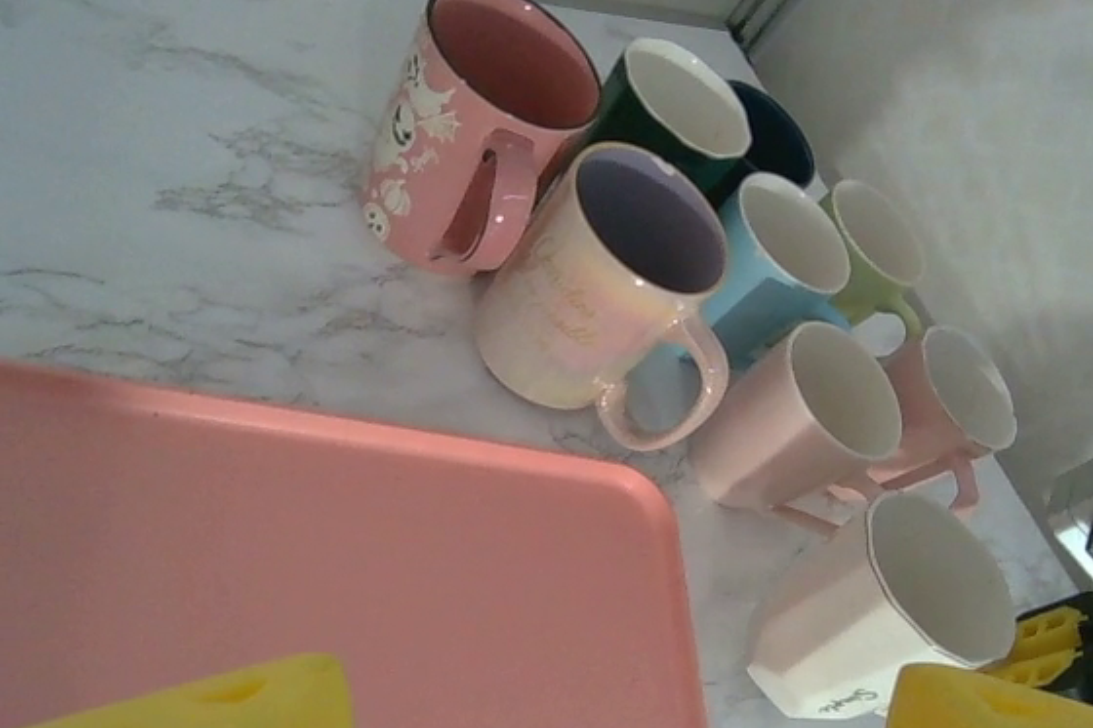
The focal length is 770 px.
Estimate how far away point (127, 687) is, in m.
0.263
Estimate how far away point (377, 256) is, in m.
0.401
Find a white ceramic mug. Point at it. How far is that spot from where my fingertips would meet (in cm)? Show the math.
Where the fingertips would meet: at (621, 699), depth ≈ 9.5 cm
White ceramic mug: at (896, 621), depth ≈ 30.3 cm
Forward = object depth − fingertip depth = 30.3 − 9.5 = 20.8 cm
Right of the fingertips ≈ 11.2 cm
Down from the fingertips ≈ 3.4 cm
Straight-line distance = √(forward² + right² + down²) = √(20.8² + 11.2² + 3.4²) = 23.9 cm
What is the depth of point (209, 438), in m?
0.314
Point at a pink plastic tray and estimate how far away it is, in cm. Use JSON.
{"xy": [492, 590], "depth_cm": 35.2}
